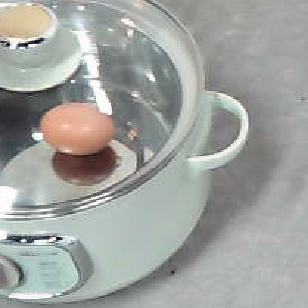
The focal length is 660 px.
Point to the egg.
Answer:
(80, 127)

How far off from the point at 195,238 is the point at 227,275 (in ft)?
0.15

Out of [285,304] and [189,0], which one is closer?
[285,304]

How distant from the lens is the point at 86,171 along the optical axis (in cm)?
55.7

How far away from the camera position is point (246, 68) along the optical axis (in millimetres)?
699

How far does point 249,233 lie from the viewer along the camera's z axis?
0.57 meters

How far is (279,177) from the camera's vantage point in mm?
608

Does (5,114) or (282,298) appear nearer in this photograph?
(282,298)

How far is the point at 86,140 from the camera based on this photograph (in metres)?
0.52

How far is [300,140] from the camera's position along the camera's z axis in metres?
0.63

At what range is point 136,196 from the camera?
45.0 centimetres

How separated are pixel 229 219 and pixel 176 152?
0.466 feet

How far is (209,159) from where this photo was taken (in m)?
0.47

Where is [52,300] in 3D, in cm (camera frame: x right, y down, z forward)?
(-7.8, 11.2, 51.4)

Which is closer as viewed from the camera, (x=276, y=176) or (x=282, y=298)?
(x=282, y=298)

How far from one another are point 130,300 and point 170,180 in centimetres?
12.7

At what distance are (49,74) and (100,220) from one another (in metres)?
0.10

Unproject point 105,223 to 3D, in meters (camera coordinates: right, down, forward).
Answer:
(-0.033, 0.047, 0.451)
